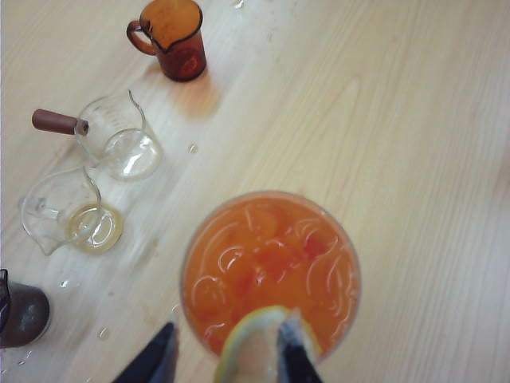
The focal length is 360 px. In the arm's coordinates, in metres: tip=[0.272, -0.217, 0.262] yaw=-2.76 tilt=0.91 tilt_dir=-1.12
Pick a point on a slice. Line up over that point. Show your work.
Slice: at (243, 351)
Spot straight below the gripper: (231, 338)
Offset right in the image: about 0.004 m
Offset up in the image: about -0.004 m
Image right, in the arm's axes = (cos(yaw), sin(yaw)) = (cos(-2.76), sin(-2.76)) = (-0.928, -0.372)
Image up, in the arm's axes = (-sin(yaw), cos(yaw)) = (0.372, -0.928)
Move = offset right * image right + offset up * image up = 0.004 * (-0.928, -0.372) + (-0.004) * (0.372, -0.928) = (-0.005, 0.002) m
New position = tip + move = (0.272, -0.217) + (-0.005, 0.002) = (0.267, -0.215) m
Distance to move = sqrt((-0.005)^2 + 0.002^2) = 0.005 m
Lined up before moving (within 0.02 m)? 0.005 < 0.02, so yes
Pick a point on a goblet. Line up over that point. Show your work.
Goblet: at (272, 262)
Spot straight below the gripper: (231, 338)
Offset right in the image: about 0.010 m
Offset up in the image: about 0.030 m
Image right, in the arm's axes = (cos(yaw), sin(yaw)) = (cos(-2.76), sin(-2.76)) = (-0.928, -0.372)
Image up, in the arm's axes = (-sin(yaw), cos(yaw)) = (0.372, -0.928)
Move = offset right * image right + offset up * image up = 0.010 * (-0.928, -0.372) + 0.030 * (0.372, -0.928) = (0.002, -0.032) m
New position = tip + move = (0.272, -0.217) + (0.002, -0.032) = (0.274, -0.249) m
Distance to move = sqrt(0.002^2 + (-0.032)^2) = 0.032 m
Lined up before moving (within 0.02 m)? 0.032 >= 0.02, so no
